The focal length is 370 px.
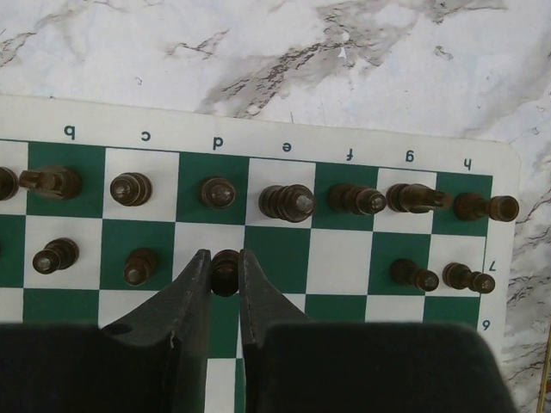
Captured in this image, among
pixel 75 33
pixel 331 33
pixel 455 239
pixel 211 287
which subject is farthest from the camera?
pixel 455 239

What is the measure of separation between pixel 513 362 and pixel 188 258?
8.46 inches

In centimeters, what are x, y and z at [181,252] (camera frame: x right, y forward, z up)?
(-5.0, 19.4, -2.4)

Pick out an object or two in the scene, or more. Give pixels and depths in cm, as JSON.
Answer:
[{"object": "dark brown pawn", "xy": [225, 271], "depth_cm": 13.2}]

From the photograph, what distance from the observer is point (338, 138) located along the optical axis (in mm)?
212

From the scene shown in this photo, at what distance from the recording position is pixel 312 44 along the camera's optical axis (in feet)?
0.679

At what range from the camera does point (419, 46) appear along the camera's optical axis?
0.728 feet

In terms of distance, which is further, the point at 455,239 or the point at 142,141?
the point at 455,239

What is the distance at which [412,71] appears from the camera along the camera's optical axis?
0.221 metres

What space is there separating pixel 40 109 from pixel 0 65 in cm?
2.8

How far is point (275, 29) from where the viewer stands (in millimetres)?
202

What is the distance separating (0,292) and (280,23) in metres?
0.202

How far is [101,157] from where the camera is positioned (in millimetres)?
182

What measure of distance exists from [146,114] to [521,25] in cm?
22.7

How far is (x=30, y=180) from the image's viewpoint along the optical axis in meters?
0.142

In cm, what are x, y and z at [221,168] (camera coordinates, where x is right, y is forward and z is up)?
(-2.9, 19.7, 2.0)

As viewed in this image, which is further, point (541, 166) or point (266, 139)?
point (541, 166)

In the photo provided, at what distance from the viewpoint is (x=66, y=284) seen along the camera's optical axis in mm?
181
